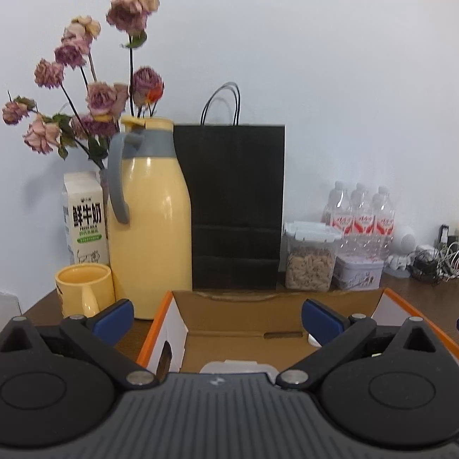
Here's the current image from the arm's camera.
Seen from the camera, the white-lidded container near (313,244) lies at a depth of 19.3 inches.
Ranking the black paper bag near (232,168) and the yellow jug near (150,201) by depth, the farther comes out as the black paper bag.
The physical width of the yellow jug near (150,201) comes out to 5.1 inches.
